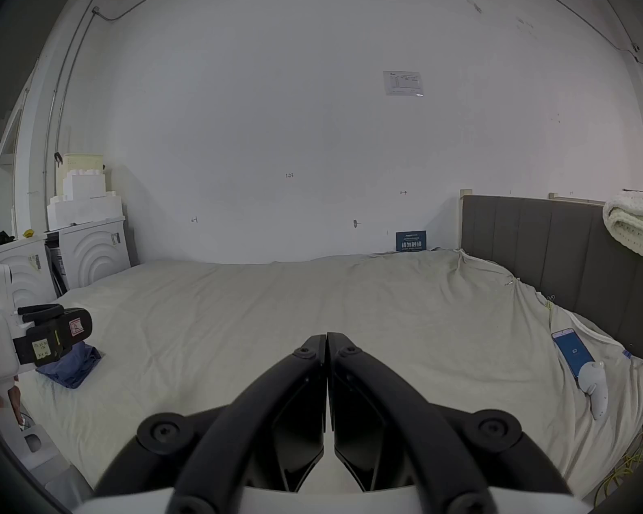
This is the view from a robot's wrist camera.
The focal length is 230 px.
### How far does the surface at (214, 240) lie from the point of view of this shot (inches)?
approx. 51.9 in

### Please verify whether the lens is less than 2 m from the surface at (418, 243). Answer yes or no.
yes

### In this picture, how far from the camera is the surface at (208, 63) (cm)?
approx. 102.0 cm

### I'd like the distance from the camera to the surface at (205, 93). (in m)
approx. 1.081 m

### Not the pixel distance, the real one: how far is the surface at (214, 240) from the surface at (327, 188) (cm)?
approx. 74.9 cm

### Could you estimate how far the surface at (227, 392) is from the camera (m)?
approx. 0.373 m

